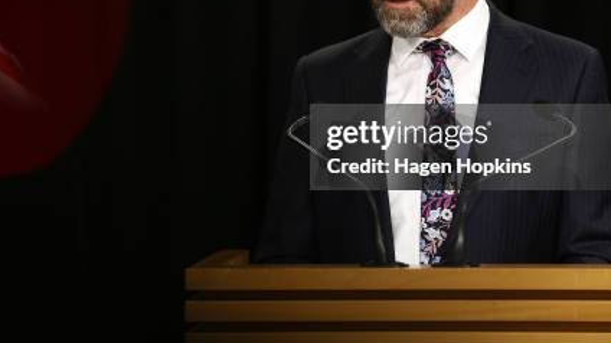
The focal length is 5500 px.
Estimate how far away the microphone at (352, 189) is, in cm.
700.2
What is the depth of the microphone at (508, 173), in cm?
696.6
